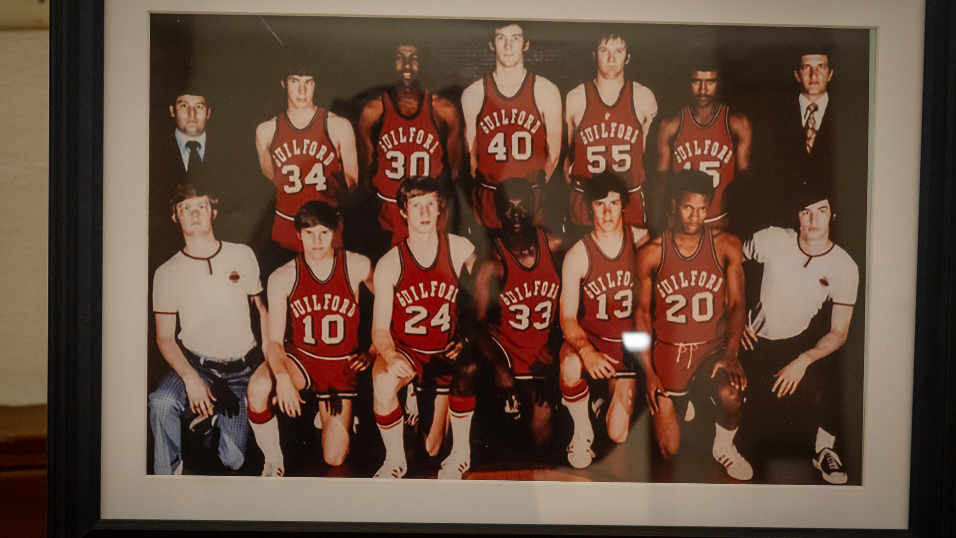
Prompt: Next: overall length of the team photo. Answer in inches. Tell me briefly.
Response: close to 12.2 in

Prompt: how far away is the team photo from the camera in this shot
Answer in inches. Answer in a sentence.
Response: I'd estimate 11.2 in.

